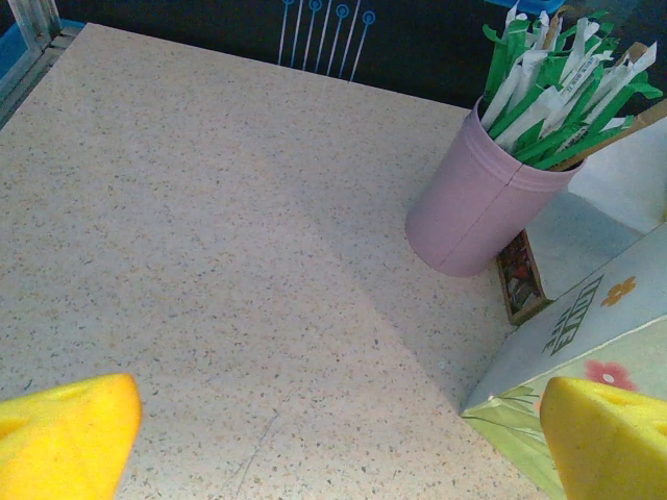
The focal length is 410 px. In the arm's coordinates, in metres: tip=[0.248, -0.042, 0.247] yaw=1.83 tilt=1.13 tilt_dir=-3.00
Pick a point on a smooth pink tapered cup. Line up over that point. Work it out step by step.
Smooth pink tapered cup: at (474, 208)
Where the gripper would land: (253, 497)
Error right in the picture ≈ 0.157 m
Error up in the picture ≈ 0.216 m
Picture right, in the arm's axes = (cos(yaw), sin(yaw)) = (cos(1.83), sin(1.83)) = (-0.256, 0.967)
Picture up, in the arm's axes = (-sin(yaw), cos(yaw)) = (-0.967, -0.256)
Move = error right × picture right + error up × picture up = 0.157 × (-0.256, 0.967) + 0.216 × (-0.967, -0.256) = (-0.249, 0.097) m
New position = tip + move = (0.248, -0.042) + (-0.249, 0.097) = (-0.001, 0.055) m
Distance to move = √((-0.249)² + 0.097²) = 0.267 m
Lined up already (within 0.02 m)? 0.267 ≥ 0.02, so no
